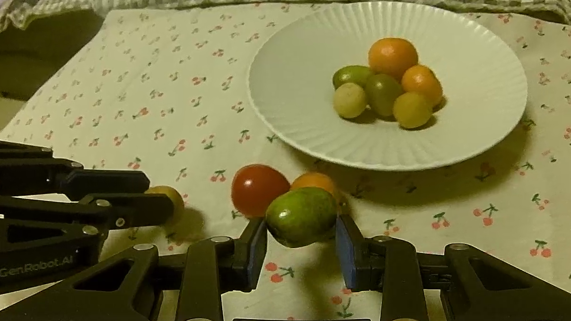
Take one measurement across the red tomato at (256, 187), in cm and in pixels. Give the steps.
Physical size ≈ 3.3 cm
Edge pixels: (236, 209), (274, 169)
Size in the image = √((274 − 236)² + (209 − 169)²) = 55 px
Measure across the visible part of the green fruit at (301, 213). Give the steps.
Physical size ≈ 2.2 cm
Edge pixels: (293, 189), (312, 242)
Size in the image = √((312 − 293)² + (242 − 189)²) = 56 px
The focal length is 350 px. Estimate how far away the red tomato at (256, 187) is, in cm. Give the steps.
Depth = focal length × physical size ÷ size in the image = 350 × 3.3 ÷ 55 = 21.0 cm
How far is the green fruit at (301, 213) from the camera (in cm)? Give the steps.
Depth = focal length × physical size ÷ size in the image = 350 × 2.2 ÷ 56 = 13.8 cm
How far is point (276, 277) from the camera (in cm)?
19.0
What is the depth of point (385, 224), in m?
0.203
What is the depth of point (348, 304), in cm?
17.2
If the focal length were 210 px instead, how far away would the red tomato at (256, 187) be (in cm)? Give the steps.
Depth = focal length × physical size ÷ size in the image = 210 × 3.3 ÷ 55 = 12.6 cm
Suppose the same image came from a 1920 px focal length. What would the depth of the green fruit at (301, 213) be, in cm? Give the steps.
Depth = focal length × physical size ÷ size in the image = 1920 × 2.2 ÷ 56 = 75.4 cm
